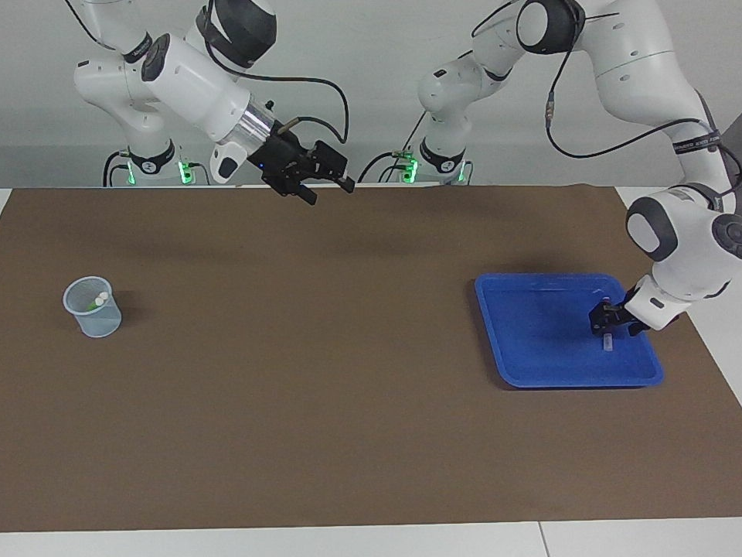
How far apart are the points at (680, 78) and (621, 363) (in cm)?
53.8
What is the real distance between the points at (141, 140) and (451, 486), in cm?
106.0
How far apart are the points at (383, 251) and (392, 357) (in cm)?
27.6
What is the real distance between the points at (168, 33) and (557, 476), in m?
0.93
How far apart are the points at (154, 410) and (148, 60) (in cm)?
60.4
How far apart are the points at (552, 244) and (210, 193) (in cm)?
85.5
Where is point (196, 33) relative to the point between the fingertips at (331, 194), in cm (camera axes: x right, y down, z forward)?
-19.6, -19.4, -15.3
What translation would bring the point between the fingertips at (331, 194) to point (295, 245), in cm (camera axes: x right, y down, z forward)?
-6.6, 6.4, 32.9
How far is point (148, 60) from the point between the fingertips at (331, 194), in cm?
34.4
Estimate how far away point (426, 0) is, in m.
1.48
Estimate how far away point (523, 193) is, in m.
1.24
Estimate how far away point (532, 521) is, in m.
0.79
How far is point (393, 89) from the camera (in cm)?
173.8
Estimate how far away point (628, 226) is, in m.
0.81
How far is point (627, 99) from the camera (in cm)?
76.2
